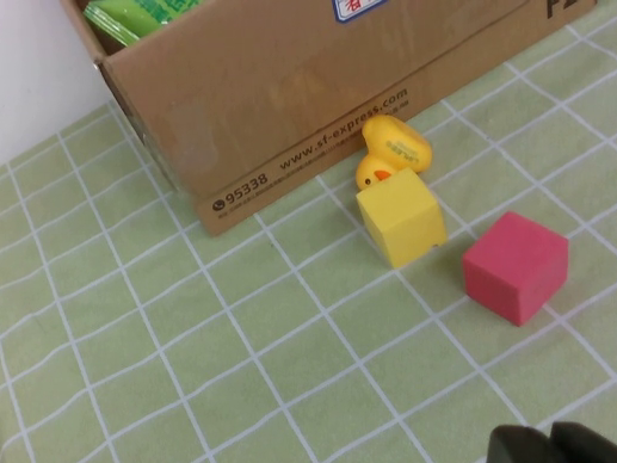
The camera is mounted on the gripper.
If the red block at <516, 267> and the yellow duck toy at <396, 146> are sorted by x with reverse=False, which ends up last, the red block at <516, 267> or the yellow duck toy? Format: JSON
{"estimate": "the red block"}
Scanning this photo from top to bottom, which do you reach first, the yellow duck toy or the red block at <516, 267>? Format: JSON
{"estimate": "the yellow duck toy"}
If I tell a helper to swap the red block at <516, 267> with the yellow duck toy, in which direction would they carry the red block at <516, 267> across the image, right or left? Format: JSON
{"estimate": "left"}
